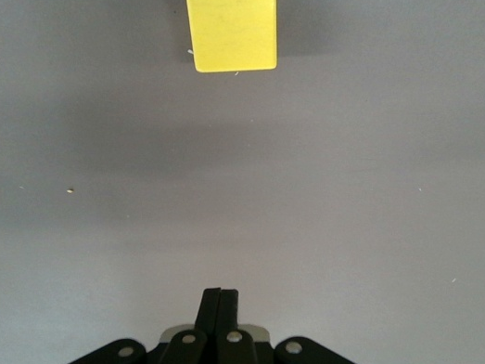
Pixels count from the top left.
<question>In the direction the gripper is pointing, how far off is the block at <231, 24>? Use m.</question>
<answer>Approximately 0.055 meters</answer>
